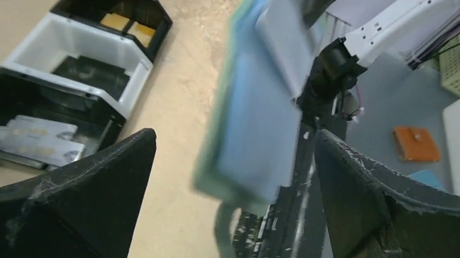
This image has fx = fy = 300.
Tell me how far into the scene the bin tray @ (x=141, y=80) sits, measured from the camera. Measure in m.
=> 0.53 metres
